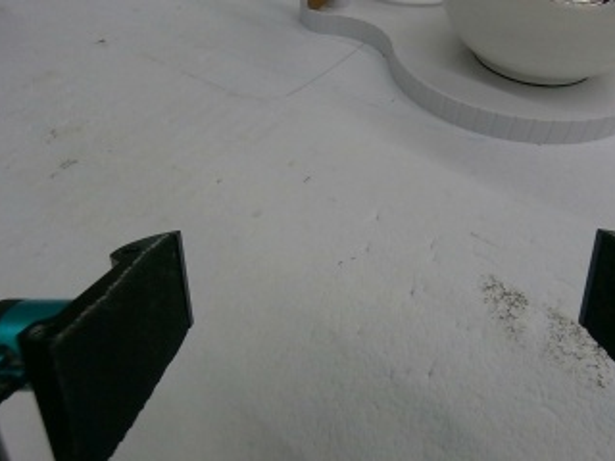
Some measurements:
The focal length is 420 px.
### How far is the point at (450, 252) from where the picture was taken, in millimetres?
174 millimetres

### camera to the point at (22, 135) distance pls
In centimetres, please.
24.5 centimetres

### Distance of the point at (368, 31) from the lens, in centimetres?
29.9 centimetres

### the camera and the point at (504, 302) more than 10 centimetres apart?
yes

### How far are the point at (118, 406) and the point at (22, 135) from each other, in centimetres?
23.6 centimetres

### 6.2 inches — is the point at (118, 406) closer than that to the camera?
yes

